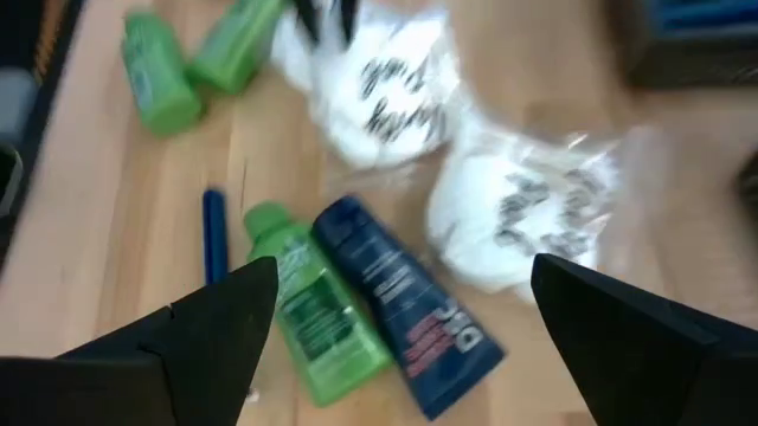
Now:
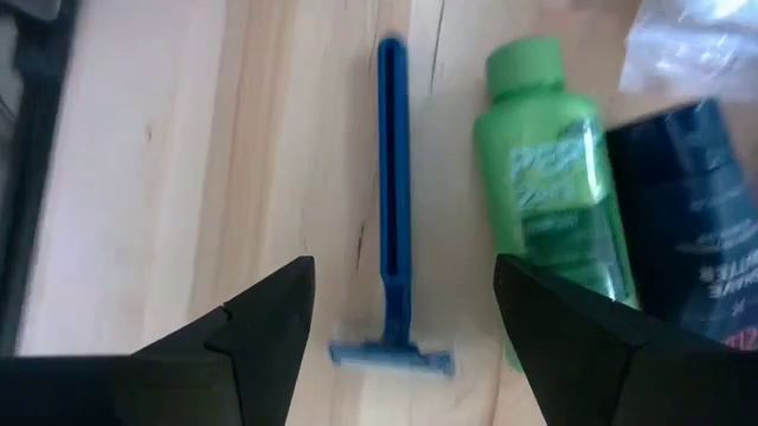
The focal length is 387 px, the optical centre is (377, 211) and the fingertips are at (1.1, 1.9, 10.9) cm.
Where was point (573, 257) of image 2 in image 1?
[320, 312]
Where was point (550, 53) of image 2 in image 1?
[276, 209]
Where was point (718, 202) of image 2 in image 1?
[370, 244]
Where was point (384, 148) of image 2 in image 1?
[206, 259]
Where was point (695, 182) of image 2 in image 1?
[356, 237]
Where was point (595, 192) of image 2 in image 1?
[317, 272]
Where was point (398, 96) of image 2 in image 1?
[213, 227]
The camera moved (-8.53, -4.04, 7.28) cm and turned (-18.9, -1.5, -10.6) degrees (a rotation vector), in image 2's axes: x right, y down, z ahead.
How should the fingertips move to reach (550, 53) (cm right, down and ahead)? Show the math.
Match in image 1: (276, 209)
Lens distortion: small
With the camera's turn undone = (276, 209) rotated by (18.9, 1.5, 10.6) degrees = (295, 58)
Parallax in x = 295 - 550 = -255 px
Pixels from centre = 295 - 377 = -82 px
Depth = (focal length * move right - pixels from centre * move ahead) / parallax = (387 * (-8.53) - (-82) * 7.28) / (-255) = (-3301.11 - (-596.96)) / (-255) = -2704.15 / (-255) = 10.6 cm
Right of the camera = (x - centre x) * depth / focal length = (550 - 377) * 10.6 / 387 = 4.7 cm
Down from the camera = (y - centre y) * depth / focal length = (53 - 211) * 10.6 / 387 = -4.3 cm
From the fingertips = (right, down, depth) - fingertips = (4.7, -4.3, 10.6) - (1.1, 1.9, 10.9) = (3.6, -6.2, -0.3) cm
Is that point where the fingertips would close? no
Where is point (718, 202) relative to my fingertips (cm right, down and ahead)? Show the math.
Match in image 1: (370, 244)
Lens distortion: small
With the camera's turn undone = (370, 244) rotated by (18.9, 1.5, 10.6) degrees = (386, 114)
Parallax in x = 386 - 718 = -332 px
Pixels from centre = 386 - 377 = 9 px
Depth = (focal length * move right - pixels from centre * move ahead) / parallax = (387 * (-8.53) - 9 * 7.28) / (-332) = (-3301.11 - 65.52) / (-332) = -3366.63 / (-332) = 10.1 cm
Right of the camera = (x - centre x) * depth / focal length = (718 - 377) * 10.1 / 387 = 8.9 cm
Down from the camera = (y - centre y) * depth / focal length = (202 - 211) * 10.1 / 387 = -0.2 cm
From the fingertips = (right, down, depth) - fingertips = (8.9, -0.2, 10.1) - (1.1, 1.9, 10.9) = (7.8, -2.1, -0.8) cm
Is that point where the fingertips would close? no
